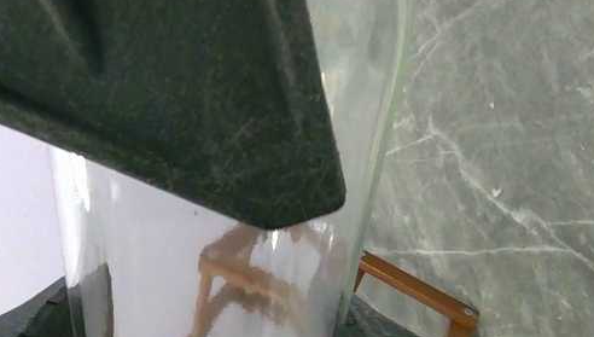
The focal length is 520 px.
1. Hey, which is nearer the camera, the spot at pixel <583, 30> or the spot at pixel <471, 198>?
the spot at pixel <583, 30>
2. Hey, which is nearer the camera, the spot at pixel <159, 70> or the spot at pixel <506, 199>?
the spot at pixel <159, 70>
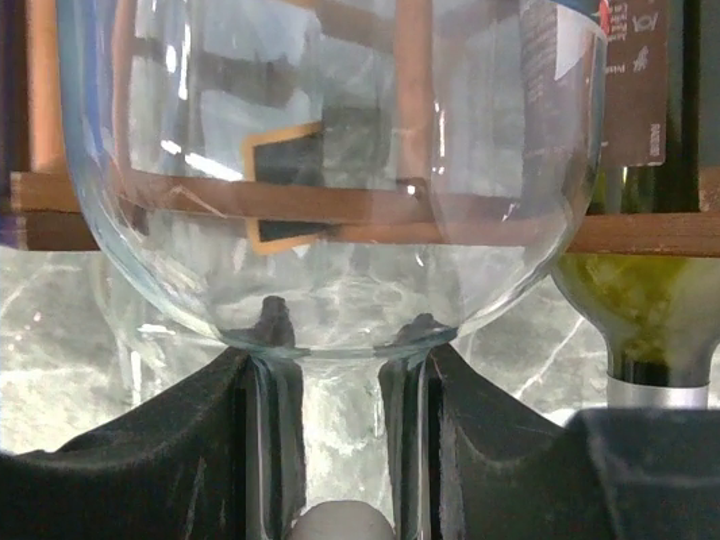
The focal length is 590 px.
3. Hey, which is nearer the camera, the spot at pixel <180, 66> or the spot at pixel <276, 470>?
the spot at pixel <180, 66>
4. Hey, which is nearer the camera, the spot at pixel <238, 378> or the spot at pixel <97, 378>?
the spot at pixel <238, 378>
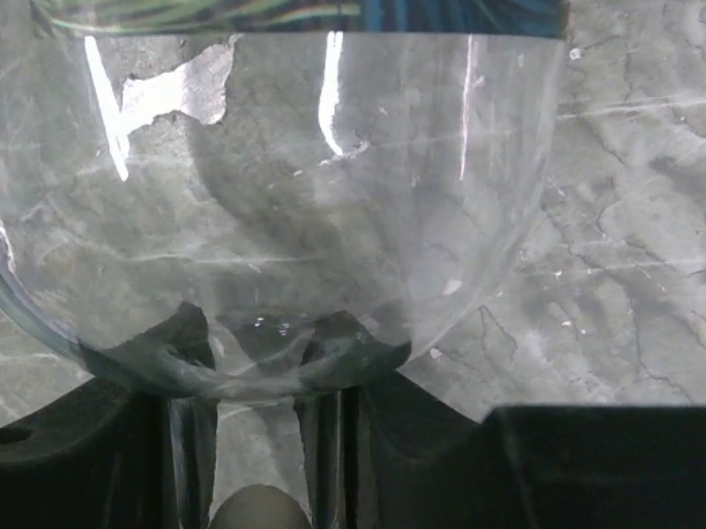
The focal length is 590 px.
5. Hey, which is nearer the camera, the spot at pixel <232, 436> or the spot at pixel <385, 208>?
the spot at pixel <385, 208>
